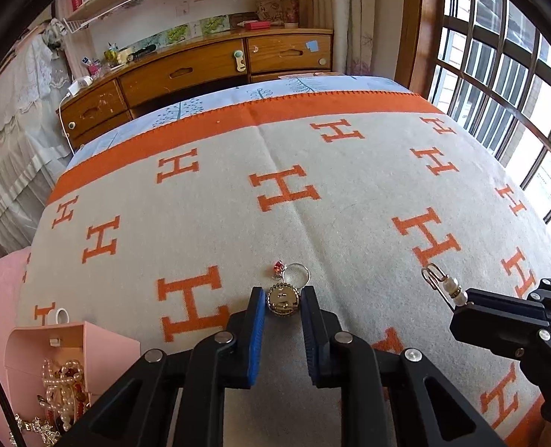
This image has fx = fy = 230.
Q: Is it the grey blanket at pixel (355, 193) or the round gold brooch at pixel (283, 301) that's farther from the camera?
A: The grey blanket sits farther back.
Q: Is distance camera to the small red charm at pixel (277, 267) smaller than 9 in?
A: yes
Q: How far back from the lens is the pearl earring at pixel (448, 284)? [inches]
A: The camera is 3.2 in from the pearl earring at pixel (448, 284).
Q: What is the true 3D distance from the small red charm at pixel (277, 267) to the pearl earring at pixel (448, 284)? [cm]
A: It comes to 9.5 cm.
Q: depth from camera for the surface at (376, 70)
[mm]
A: Somewhere near 702 mm.
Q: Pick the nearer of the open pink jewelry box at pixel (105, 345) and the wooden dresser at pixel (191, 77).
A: The open pink jewelry box is in front.
